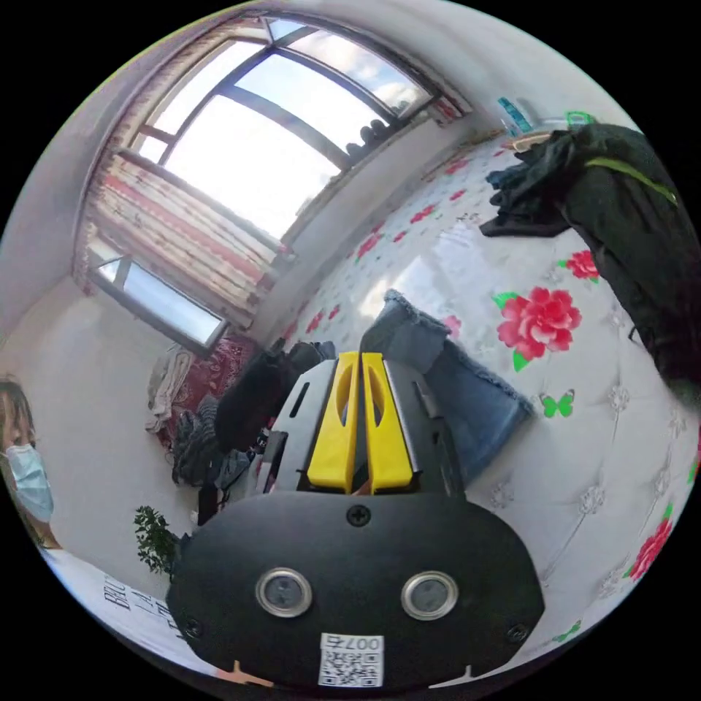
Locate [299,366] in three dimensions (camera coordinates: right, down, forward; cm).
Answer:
(-19.4, 3.3, 82.6)

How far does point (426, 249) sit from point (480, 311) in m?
0.499

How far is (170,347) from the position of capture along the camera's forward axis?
5.713ft

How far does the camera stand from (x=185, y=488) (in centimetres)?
142.3

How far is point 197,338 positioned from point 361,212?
211.9cm

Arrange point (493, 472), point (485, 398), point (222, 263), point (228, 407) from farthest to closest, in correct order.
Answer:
point (222, 263)
point (228, 407)
point (485, 398)
point (493, 472)

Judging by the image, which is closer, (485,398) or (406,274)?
(485,398)

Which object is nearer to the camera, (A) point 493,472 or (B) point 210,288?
(A) point 493,472

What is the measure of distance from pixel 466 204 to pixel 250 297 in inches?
81.20

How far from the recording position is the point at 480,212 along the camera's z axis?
61.8 cm

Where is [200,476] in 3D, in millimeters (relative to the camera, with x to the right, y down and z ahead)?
(-876, 704, 926)

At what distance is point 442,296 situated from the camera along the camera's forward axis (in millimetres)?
583

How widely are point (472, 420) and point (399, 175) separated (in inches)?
81.66

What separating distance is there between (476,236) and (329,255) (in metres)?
1.499

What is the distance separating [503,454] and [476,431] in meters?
0.067

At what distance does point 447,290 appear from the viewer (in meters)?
0.576

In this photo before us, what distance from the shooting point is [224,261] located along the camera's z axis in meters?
1.706

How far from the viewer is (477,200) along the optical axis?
0.669 meters

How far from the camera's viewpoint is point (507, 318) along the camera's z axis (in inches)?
14.90

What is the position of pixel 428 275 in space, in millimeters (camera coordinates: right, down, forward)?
(303, -307, 692)

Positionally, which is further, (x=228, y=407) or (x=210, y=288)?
(x=210, y=288)

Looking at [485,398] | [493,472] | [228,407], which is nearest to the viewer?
[493,472]

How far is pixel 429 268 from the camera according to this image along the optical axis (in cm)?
70.7
